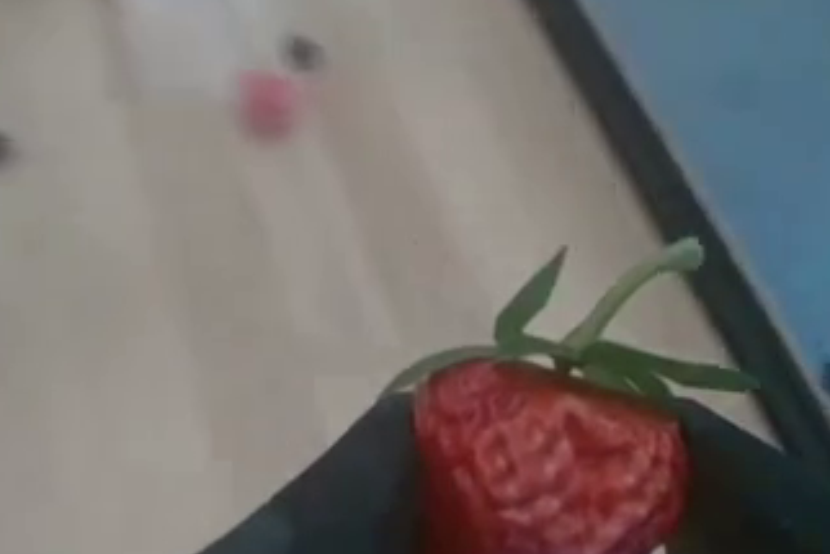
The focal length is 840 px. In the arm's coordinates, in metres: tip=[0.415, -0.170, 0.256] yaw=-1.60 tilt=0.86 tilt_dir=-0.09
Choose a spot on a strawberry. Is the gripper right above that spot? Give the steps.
Strawberry: pixel (545, 485)
Spot straight below the gripper: (530, 456)
Offset right in the image ≈ -0.003 m
Offset up in the image ≈ -0.010 m
Image right, in the arm's axes = (cos(yaw), sin(yaw)) = (cos(-1.60), sin(-1.60)) = (-0.029, -1.000)
Image up, in the arm's axes = (-sin(yaw), cos(yaw)) = (1.000, -0.029)
Move = offset right * image right + offset up * image up = -0.003 * (-0.029, -1.000) + (-0.010) * (1.000, -0.029) = (-0.010, 0.003) m
Goal = tip + move = (0.415, -0.170) + (-0.010, 0.003) = (0.405, -0.167) m
Length of the move = sqrt((-0.010)^2 + 0.003^2) = 0.010 m
Lined up (within 0.02 m)? 0.010 < 0.02, so yes
